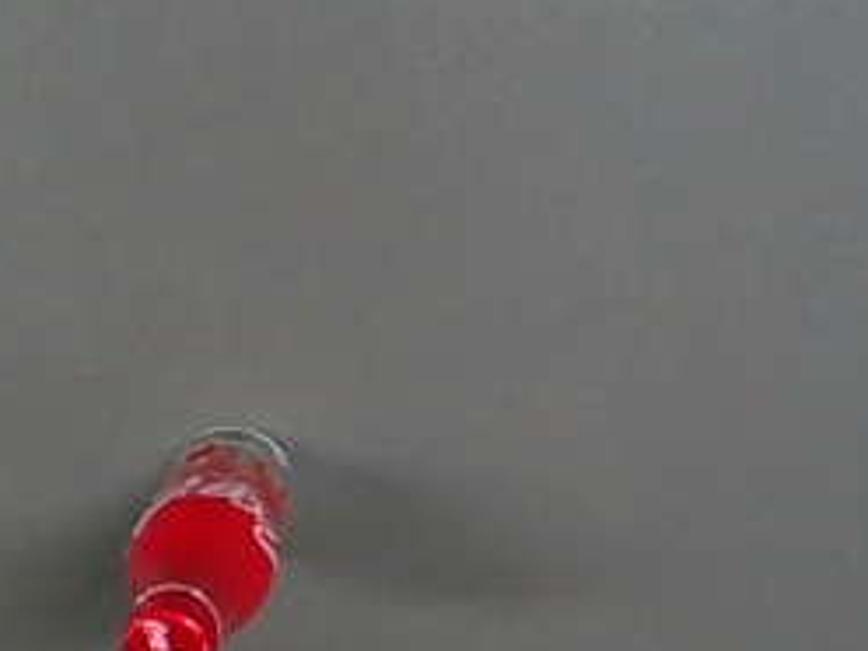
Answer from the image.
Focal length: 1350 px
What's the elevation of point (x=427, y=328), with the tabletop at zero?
~0.0 cm.
